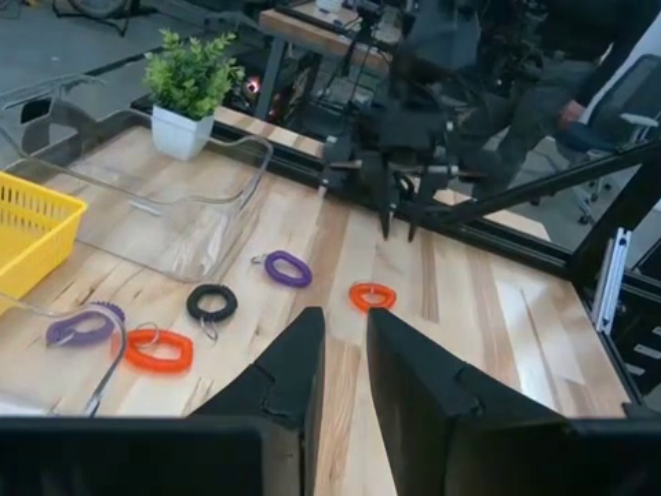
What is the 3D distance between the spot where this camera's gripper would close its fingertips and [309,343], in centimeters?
2.8

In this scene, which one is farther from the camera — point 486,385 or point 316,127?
point 316,127

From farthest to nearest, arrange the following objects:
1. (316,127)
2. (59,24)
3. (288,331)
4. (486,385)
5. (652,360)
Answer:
(59,24), (316,127), (652,360), (288,331), (486,385)

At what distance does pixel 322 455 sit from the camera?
350mm

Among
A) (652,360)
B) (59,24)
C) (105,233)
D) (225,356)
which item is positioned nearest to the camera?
(225,356)

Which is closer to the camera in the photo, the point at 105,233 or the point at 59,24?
the point at 105,233

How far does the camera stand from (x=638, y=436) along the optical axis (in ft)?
0.120

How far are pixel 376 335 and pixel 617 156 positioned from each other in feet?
2.141

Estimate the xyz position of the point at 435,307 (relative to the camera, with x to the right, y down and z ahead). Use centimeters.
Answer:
(12.9, 7.4, 55.7)

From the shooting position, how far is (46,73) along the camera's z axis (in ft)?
9.351

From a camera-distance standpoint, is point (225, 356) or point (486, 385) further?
point (225, 356)

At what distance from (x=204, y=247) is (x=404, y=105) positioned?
0.874ft

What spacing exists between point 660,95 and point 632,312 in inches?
124.06

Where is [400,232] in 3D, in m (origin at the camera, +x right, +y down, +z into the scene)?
(0.104, -0.024, 0.682)

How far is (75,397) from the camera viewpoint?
0.321 m

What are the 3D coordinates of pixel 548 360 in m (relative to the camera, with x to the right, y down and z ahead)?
(0.260, 0.135, 0.544)

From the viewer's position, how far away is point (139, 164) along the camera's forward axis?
610mm

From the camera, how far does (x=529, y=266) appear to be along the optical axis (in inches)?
28.46

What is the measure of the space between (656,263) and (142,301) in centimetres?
305.3

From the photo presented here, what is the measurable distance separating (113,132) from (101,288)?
0.328 metres

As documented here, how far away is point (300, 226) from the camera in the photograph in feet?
2.003

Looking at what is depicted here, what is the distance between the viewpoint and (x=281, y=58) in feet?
6.532

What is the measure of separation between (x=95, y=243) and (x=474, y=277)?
491mm

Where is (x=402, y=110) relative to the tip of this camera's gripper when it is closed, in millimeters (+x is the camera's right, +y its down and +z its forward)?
(68, -159, 348)

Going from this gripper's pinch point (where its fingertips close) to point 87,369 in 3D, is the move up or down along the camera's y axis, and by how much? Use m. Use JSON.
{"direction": "down", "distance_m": 0.077}

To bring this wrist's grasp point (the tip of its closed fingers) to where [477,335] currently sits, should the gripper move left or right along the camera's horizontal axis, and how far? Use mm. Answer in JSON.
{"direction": "right", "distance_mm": 170}

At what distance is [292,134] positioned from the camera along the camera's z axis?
85.7cm
